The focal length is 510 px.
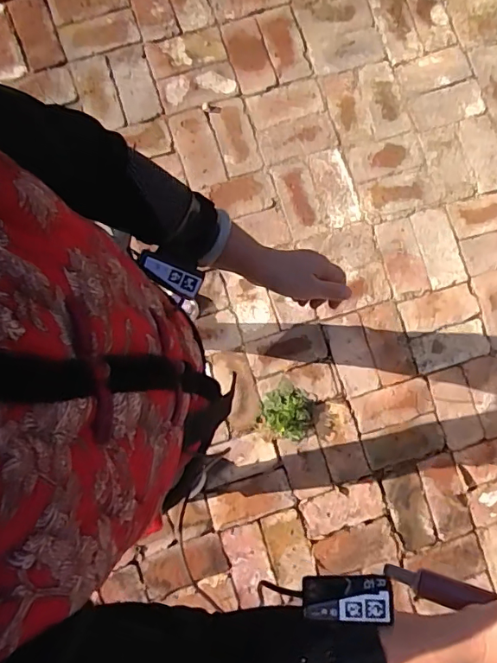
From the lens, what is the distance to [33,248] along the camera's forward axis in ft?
0.907

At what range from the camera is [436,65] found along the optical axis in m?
1.653

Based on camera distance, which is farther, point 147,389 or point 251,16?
point 251,16

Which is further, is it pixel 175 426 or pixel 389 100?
pixel 389 100

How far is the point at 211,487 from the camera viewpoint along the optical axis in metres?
1.524

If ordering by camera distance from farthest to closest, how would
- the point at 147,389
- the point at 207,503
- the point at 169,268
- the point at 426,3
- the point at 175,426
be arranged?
the point at 426,3, the point at 207,503, the point at 169,268, the point at 175,426, the point at 147,389

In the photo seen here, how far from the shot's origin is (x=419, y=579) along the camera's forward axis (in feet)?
1.594

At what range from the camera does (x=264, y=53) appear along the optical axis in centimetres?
163.6

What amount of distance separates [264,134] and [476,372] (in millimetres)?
1009

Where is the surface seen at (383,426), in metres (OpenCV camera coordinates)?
(0.416, 0.293, 1.560)

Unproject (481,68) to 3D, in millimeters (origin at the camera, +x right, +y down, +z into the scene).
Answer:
(789, -888, 1693)

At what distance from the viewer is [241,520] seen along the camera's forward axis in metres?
1.526

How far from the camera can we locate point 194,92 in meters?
1.606

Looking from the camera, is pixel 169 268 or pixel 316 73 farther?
pixel 316 73

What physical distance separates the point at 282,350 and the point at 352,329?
23.1cm

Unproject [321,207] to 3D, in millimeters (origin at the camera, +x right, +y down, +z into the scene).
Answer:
(231, -396, 1604)

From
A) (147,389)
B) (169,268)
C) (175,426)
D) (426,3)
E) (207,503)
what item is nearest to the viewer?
(147,389)

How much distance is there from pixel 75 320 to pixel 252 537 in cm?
137.6

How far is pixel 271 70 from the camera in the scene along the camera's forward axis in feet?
5.333

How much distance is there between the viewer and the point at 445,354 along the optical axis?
5.226 feet

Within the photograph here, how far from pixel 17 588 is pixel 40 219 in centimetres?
18.6

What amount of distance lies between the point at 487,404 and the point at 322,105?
1.082 meters

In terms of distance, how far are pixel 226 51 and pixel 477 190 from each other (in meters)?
0.930
